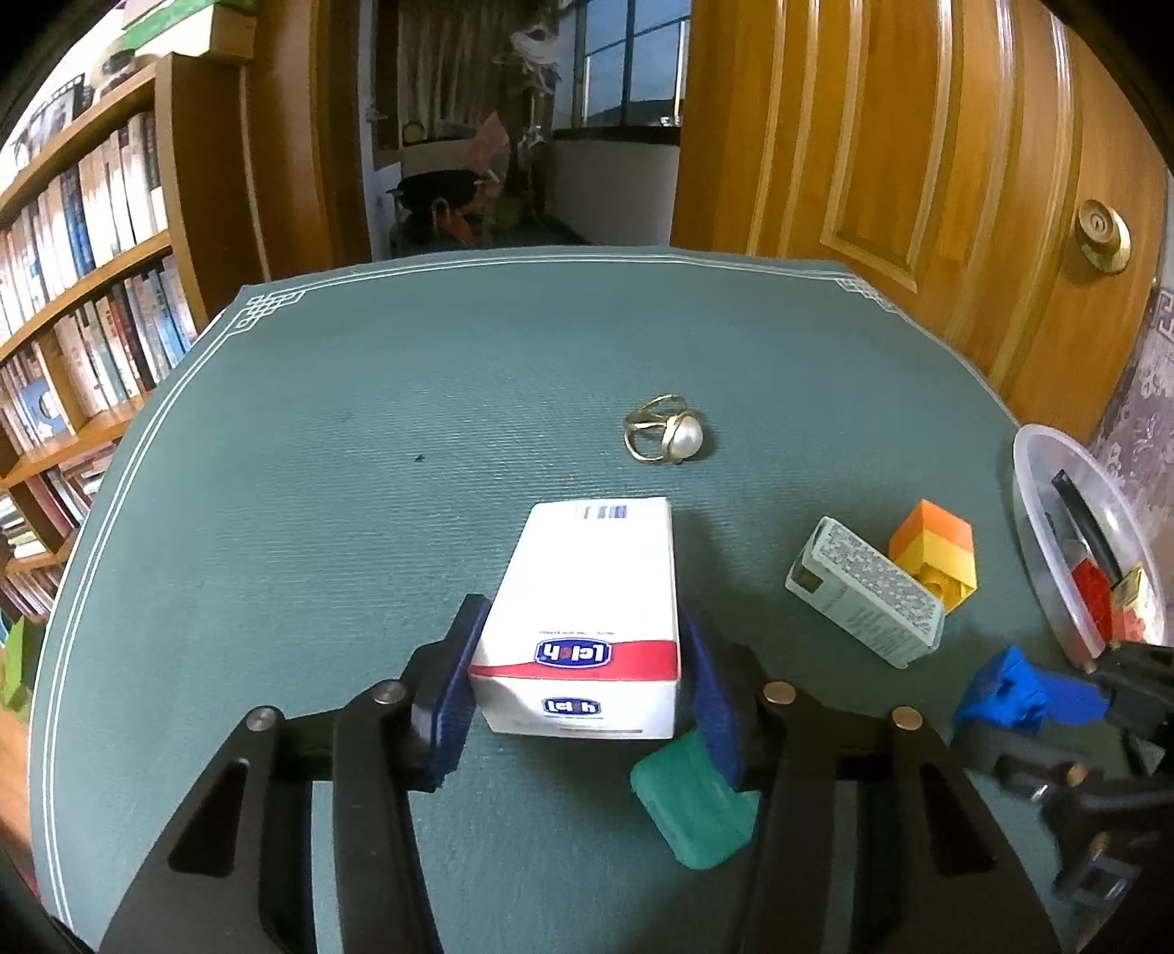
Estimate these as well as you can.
I'm curious how wide the white carton @ (577,650) is.
Answer: 4.6 centimeters
Distance from camera: which is greater, the white box @ (845,577) or the white carton @ (577,650)?
Answer: The white box
Kindly provide the distance between the orange-and-yellow block @ (931,544) and the white carton @ (577,650).
Answer: 15.0 centimeters
